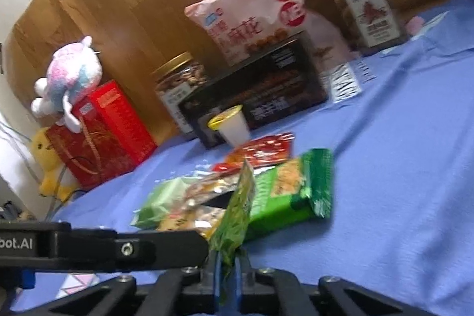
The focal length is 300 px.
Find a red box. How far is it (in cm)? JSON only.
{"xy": [114, 142], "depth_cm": 58.8}
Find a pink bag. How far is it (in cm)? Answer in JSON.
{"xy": [259, 8], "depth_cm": 42.5}
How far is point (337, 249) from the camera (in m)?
0.161
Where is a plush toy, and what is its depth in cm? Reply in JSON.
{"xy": [74, 71], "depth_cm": 52.1}
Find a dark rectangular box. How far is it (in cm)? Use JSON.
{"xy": [274, 84], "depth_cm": 35.5}
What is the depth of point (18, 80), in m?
0.686
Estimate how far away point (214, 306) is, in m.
0.086
